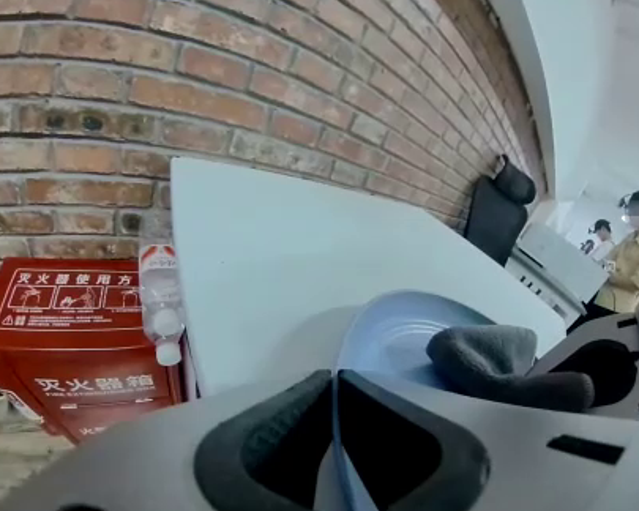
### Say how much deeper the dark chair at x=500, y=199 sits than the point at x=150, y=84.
70.9 cm.

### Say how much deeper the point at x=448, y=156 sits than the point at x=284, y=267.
52.6 cm.

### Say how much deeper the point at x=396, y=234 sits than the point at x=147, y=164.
12.3 cm.

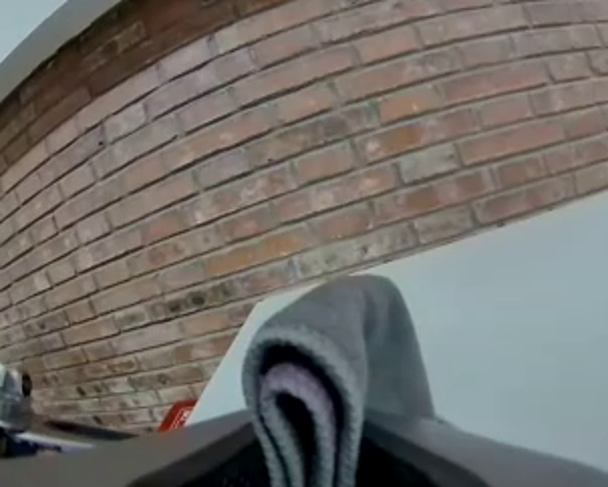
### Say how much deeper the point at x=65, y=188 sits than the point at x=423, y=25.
15.1 cm.

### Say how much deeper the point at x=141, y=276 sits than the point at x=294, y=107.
11.3 cm.

